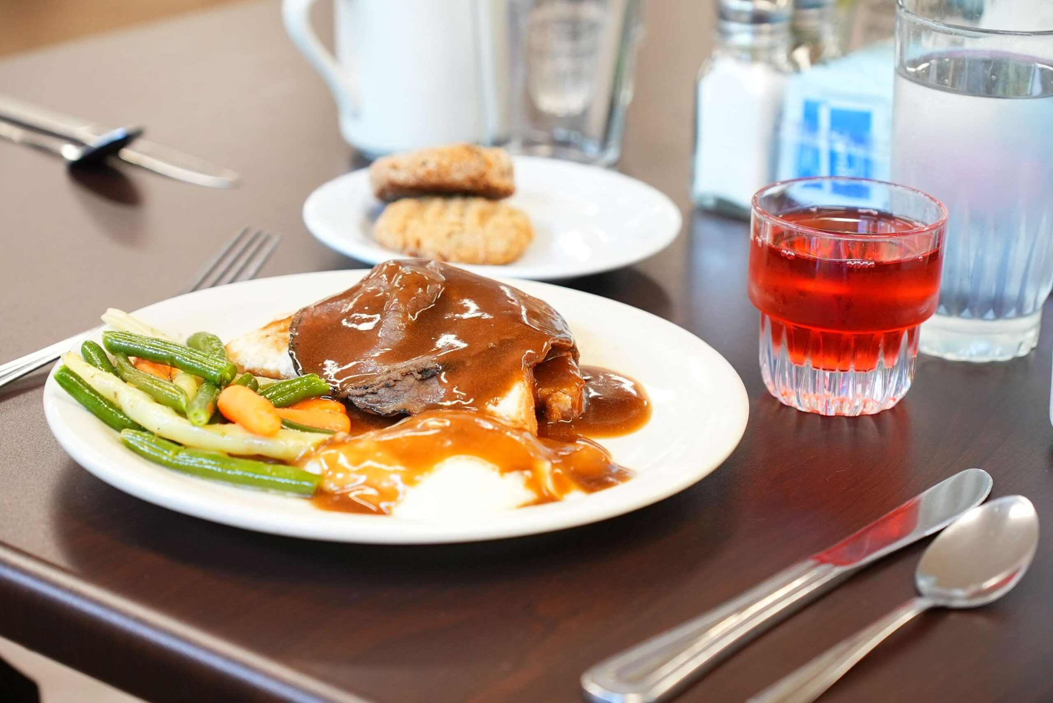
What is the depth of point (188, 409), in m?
0.76
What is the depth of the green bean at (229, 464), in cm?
72.7
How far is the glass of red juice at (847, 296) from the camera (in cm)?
80.3
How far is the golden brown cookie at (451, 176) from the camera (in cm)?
96.3
